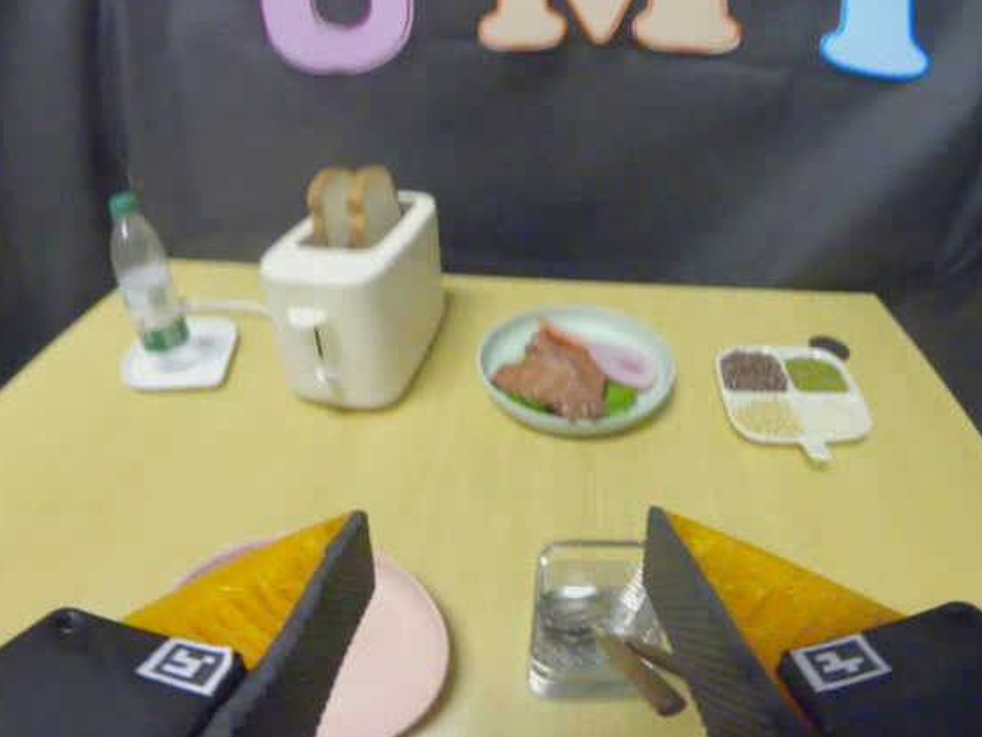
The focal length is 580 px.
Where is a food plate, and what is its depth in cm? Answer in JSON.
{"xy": [602, 325], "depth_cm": 66.7}
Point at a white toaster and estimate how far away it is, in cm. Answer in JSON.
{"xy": [358, 304], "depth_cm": 48.4}
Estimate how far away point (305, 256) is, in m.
0.51
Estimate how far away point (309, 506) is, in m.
0.43
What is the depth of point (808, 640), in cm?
7.4
